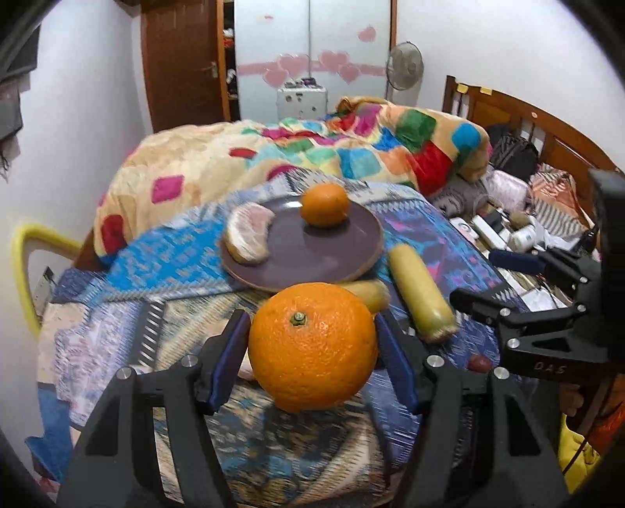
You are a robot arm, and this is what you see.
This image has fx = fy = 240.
| the large orange located at [313, 346] depth (from camera) (cm) | 9.2 |
| the brown plate located at [313, 254] z distance from camera (cm) | 27.6 |
| point [281, 311] z distance from camera (cm) | 10.5 |
| depth separation point [352, 393] to point [203, 66] (cm) | 159.3 |
| point [405, 430] depth (from camera) (cm) | 12.8 |
| point [368, 95] depth estimate (cm) | 183.3 |
| true distance the brown plate located at [313, 254] to the large orange located at [313, 346] (cm) | 18.7 |
